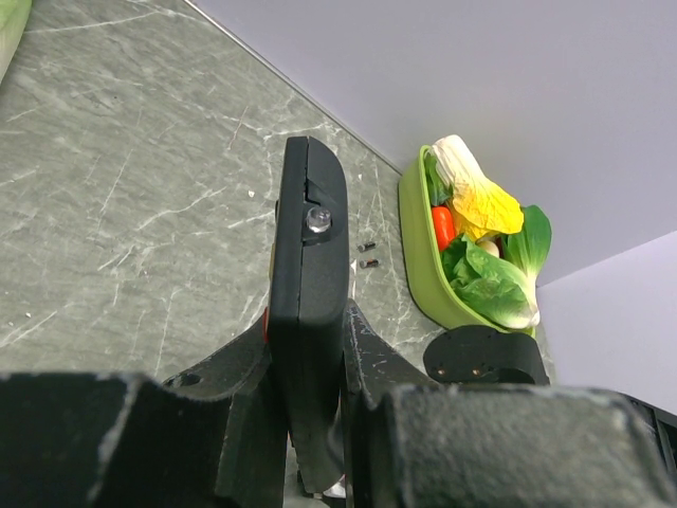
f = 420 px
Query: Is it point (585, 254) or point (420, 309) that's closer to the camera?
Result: Point (420, 309)
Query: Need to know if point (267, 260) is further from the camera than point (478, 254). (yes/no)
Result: No
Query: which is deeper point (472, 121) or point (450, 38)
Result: Point (472, 121)
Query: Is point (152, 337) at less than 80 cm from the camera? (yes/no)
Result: Yes
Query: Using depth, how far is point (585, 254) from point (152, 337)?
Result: 98.0 cm
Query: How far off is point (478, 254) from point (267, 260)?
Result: 31.0 cm
